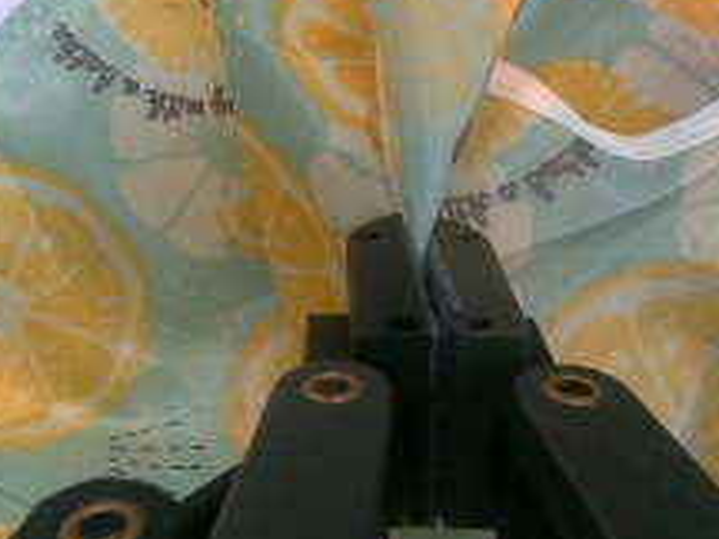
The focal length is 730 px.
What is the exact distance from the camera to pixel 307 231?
0.442ft

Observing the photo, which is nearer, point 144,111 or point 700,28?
point 144,111

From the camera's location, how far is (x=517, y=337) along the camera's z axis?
0.276ft

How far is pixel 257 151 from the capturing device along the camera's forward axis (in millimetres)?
131

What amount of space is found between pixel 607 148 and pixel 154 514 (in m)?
0.116

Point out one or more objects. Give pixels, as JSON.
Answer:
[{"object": "cloth", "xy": [660, 397]}]

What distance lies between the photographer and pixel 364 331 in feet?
0.282

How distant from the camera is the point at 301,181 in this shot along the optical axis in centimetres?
13.0

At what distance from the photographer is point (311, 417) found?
0.073m

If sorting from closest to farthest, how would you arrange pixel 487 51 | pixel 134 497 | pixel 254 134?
pixel 134 497 → pixel 487 51 → pixel 254 134

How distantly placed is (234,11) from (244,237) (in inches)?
1.60

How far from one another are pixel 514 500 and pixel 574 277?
0.240ft

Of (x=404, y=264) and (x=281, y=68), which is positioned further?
(x=281, y=68)

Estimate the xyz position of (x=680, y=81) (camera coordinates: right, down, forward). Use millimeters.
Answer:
(68, -40, 154)

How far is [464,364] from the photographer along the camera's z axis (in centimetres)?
8.5

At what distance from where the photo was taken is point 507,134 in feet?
0.461

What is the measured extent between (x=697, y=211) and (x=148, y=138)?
0.360 feet

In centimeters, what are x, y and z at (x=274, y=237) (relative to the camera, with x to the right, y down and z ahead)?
(-1.6, -0.6, 13.7)
